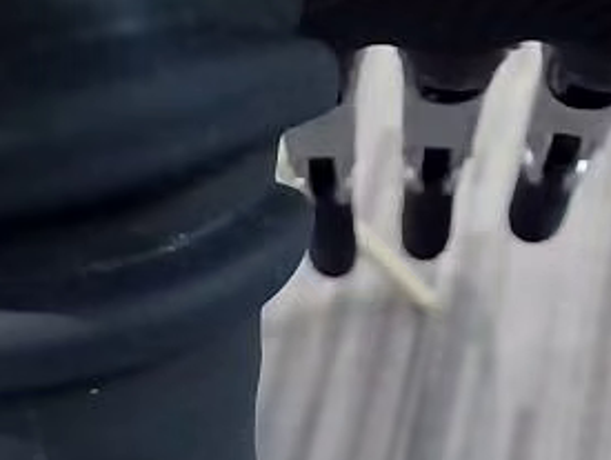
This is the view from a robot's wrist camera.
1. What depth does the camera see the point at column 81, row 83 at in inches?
1.9 inches
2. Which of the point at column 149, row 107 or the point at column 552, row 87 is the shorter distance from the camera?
the point at column 149, row 107
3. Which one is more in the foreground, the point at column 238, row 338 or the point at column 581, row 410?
the point at column 238, row 338
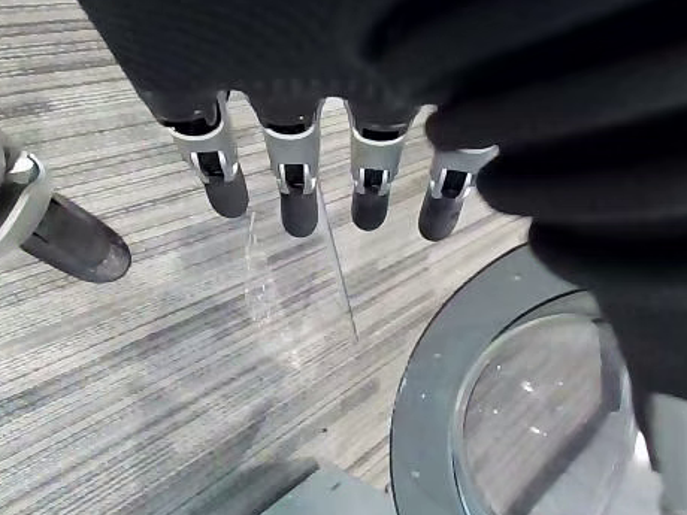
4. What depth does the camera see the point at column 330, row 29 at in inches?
2.9 inches
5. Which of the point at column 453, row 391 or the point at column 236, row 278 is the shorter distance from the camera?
the point at column 453, row 391
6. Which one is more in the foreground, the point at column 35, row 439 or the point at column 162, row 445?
the point at column 35, row 439
